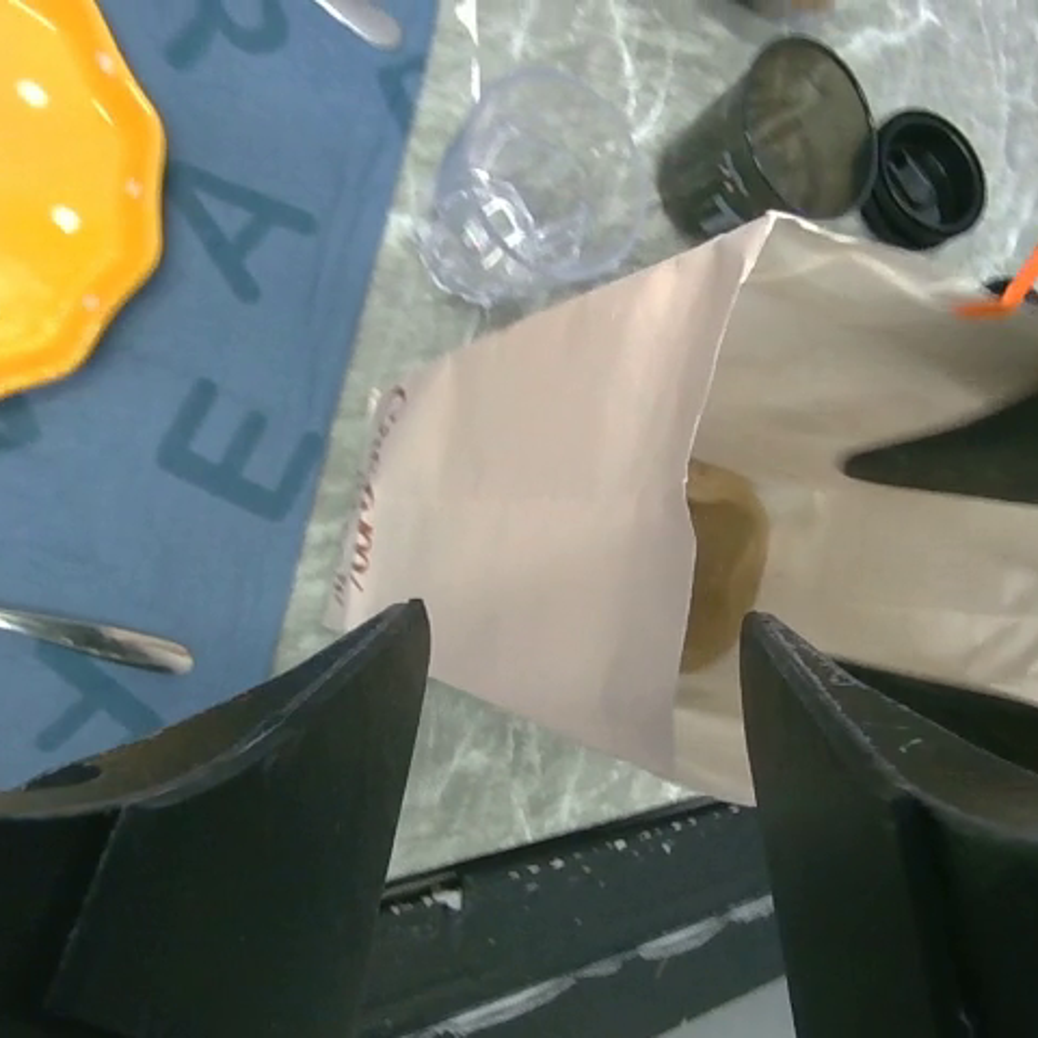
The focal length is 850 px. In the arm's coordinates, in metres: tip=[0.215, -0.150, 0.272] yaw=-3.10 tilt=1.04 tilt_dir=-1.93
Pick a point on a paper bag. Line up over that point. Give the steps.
Paper bag: at (571, 498)
Where the gripper would land: (277, 581)
Offset right in the image ≈ 0.024 m
Offset up in the image ≈ 0.026 m
Image right, in the arm's axes = (cos(yaw), sin(yaw)) = (cos(-3.10), sin(-3.10)) = (-0.999, -0.042)
Image up, in the arm's axes = (-sin(yaw), cos(yaw)) = (0.042, -0.999)
Move = offset right * image right + offset up * image up = 0.024 * (-0.999, -0.042) + 0.026 * (0.042, -0.999) = (-0.023, -0.027) m
Goal = tip + move = (0.215, -0.150) + (-0.023, -0.027) = (0.192, -0.177) m
Length of the move = sqrt((-0.023)^2 + (-0.027)^2) = 0.035 m
Lined up before the move (within 0.02 m)? 0.035 >= 0.02, so no
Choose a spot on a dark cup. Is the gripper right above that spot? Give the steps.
Dark cup: at (788, 141)
Where the gripper would land: (277, 581)
Offset right in the image ≈ 0.251 m
Offset up in the image ≈ 0.244 m
Image right, in the arm's axes = (cos(yaw), sin(yaw)) = (cos(-3.10), sin(-3.10)) = (-0.999, -0.042)
Image up, in the arm's axes = (-sin(yaw), cos(yaw)) = (0.042, -0.999)
Move = offset right * image right + offset up * image up = 0.251 * (-0.999, -0.042) + 0.244 * (0.042, -0.999) = (-0.241, -0.254) m
Goal = tip + move = (0.215, -0.150) + (-0.241, -0.254) = (-0.026, -0.404) m
Length of the move = sqrt((-0.241)^2 + (-0.254)^2) = 0.350 m
Lined up (within 0.02 m)? 0.350 >= 0.02, so no
